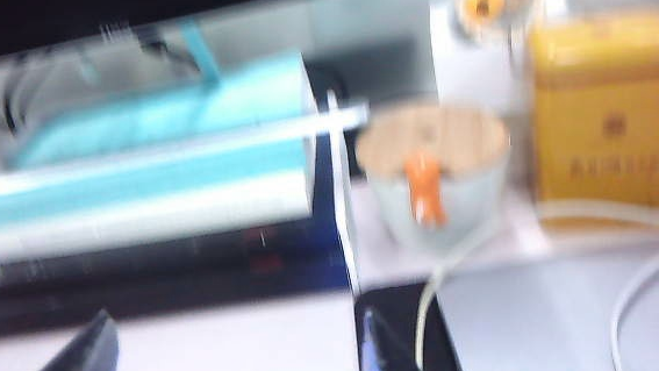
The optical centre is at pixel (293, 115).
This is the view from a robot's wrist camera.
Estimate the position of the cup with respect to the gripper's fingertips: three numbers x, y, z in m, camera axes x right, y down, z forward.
(0.094, 0.000, 0.232)
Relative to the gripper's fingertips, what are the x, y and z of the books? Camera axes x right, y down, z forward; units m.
(-0.099, 0.016, 0.298)
